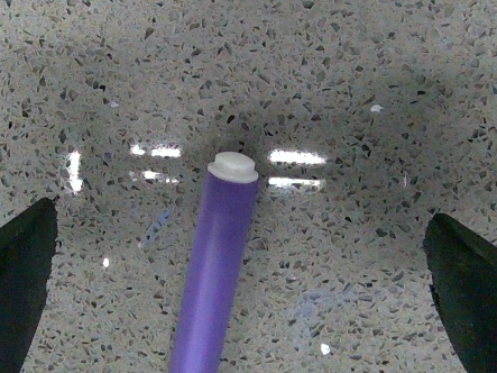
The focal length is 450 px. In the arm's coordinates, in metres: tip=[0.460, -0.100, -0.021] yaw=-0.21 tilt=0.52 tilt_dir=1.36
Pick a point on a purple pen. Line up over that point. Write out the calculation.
Purple pen: at (215, 271)
Where the gripper would land: (228, 197)
Gap right in the image: about -0.002 m
Gap up in the image: about -0.022 m
Image right, in the arm's axes = (cos(yaw), sin(yaw)) = (cos(-0.21), sin(-0.21)) = (0.978, -0.208)
Image up, in the arm's axes = (-sin(yaw), cos(yaw)) = (0.208, 0.978)
Move = gap right * image right + gap up * image up = -0.002 * (0.978, -0.208) + (-0.022) * (0.208, 0.978) = (-0.007, -0.021) m
New position = tip + move = (0.460, -0.100) + (-0.007, -0.021) = (0.453, -0.121) m
Distance to move = sqrt((-0.007)^2 + (-0.021)^2) = 0.022 m
Lined up to begin with (within 0.02 m)? 0.022 >= 0.02, so no
